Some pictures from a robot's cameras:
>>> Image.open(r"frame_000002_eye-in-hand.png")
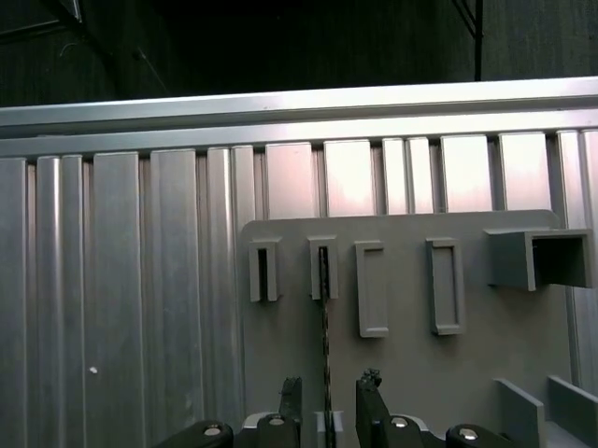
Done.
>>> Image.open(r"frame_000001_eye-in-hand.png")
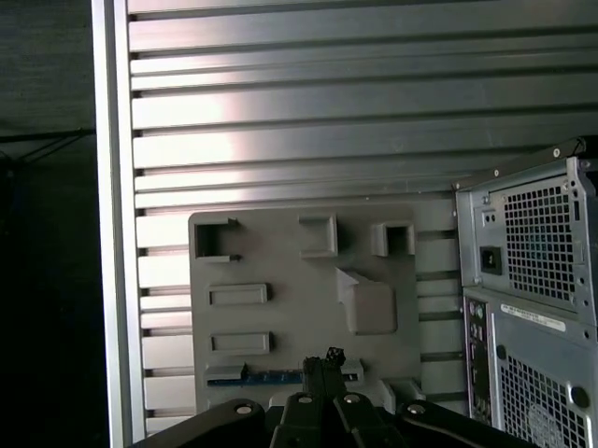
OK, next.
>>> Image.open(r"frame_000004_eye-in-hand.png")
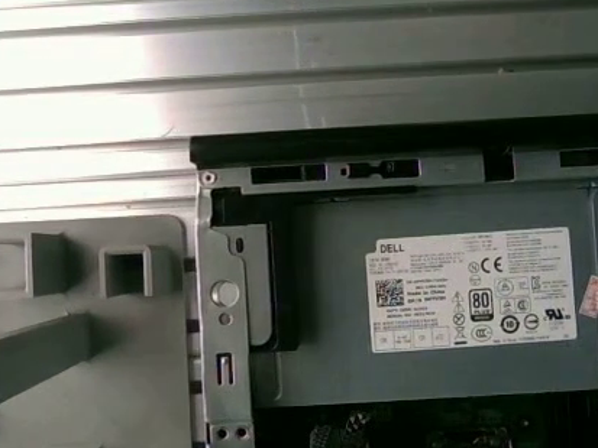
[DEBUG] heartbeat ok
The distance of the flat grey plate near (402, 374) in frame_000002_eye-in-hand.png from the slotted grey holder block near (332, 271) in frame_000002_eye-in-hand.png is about 8.2 cm.
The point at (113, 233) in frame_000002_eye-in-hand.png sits 24.8 cm from the camera.
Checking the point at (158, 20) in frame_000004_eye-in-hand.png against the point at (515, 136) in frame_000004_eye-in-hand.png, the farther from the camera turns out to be the point at (158, 20) in frame_000004_eye-in-hand.png.
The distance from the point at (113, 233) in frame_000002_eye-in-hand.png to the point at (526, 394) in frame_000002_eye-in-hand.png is 27.4 cm.
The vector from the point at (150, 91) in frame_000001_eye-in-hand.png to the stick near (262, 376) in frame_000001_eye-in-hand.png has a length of 30.3 cm.
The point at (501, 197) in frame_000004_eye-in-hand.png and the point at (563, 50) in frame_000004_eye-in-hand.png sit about 21.1 cm from each other.
